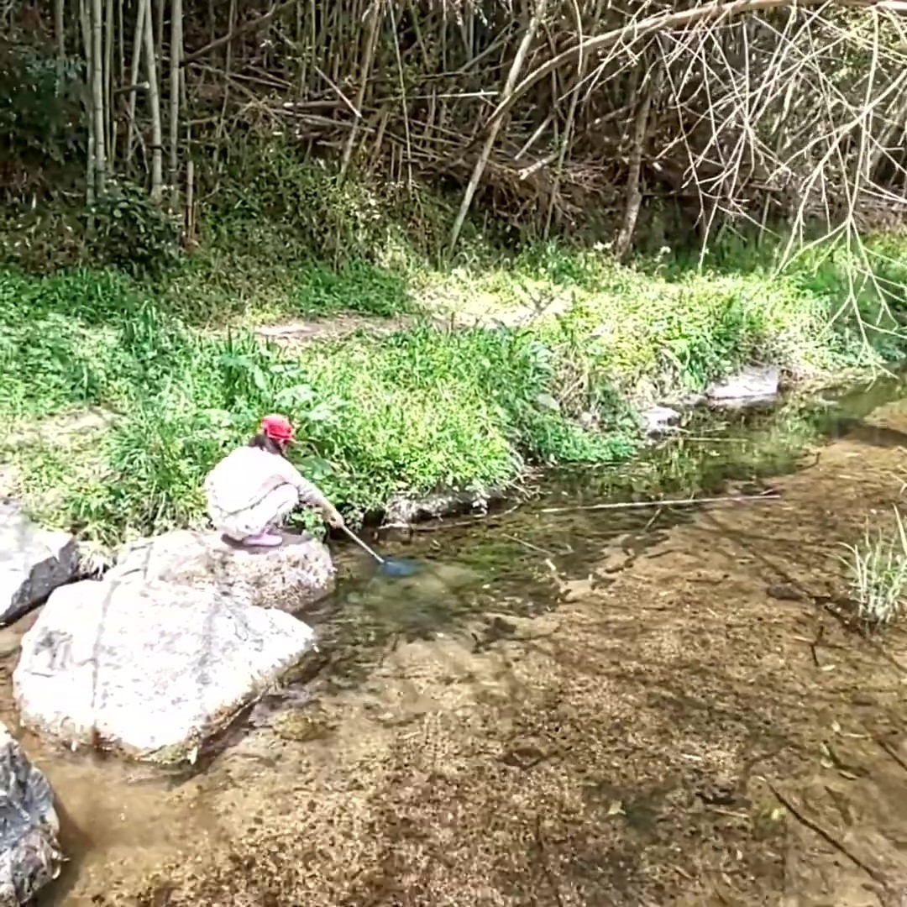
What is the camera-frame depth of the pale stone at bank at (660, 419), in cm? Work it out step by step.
Opposite edges: (640, 416), (680, 416)
True size parallel to the image plane ≈ 29.0 cm
Size in the image = 680 - 640 = 40 px
Focal length ≈ 1070 px
Depth = focal length × true size / size in the image = 1070 × 29.0 / 40 = 775.8 cm
